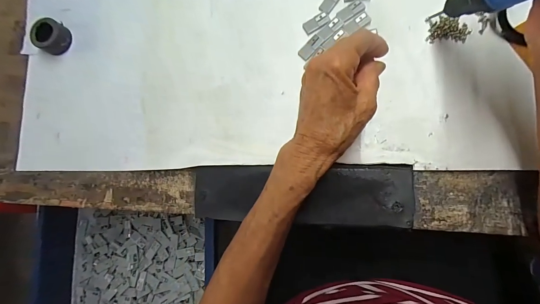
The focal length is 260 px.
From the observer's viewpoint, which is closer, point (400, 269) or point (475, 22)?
point (475, 22)

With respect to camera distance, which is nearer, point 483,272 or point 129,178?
point 129,178

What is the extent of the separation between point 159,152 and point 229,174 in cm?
8.8

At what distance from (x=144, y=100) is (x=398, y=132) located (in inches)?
11.08

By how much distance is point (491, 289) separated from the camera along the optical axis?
13.44 inches

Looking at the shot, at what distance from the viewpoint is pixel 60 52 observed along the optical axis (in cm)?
31.9

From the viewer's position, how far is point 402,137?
0.265 metres

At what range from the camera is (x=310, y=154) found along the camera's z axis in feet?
0.677

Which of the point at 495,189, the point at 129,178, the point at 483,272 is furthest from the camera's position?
the point at 483,272

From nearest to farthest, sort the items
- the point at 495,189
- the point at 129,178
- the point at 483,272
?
the point at 495,189 → the point at 129,178 → the point at 483,272

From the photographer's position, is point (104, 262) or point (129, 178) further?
point (104, 262)

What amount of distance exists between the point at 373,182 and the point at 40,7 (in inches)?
17.92

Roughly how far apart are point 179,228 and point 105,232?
151 mm

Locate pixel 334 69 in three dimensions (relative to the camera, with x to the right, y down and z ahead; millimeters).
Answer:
(46, -60, 191)

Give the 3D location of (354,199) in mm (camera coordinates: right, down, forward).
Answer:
(82, 45, 255)

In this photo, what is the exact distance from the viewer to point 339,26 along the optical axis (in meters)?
0.283

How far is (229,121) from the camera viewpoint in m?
0.284

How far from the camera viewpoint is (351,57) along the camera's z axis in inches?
7.66

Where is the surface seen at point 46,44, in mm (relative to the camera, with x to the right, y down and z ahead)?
(-264, -127, 313)

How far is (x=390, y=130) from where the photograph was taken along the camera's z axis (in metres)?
0.267

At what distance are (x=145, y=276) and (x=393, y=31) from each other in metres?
0.501

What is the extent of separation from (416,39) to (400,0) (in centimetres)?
4.7

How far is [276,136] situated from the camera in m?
0.276
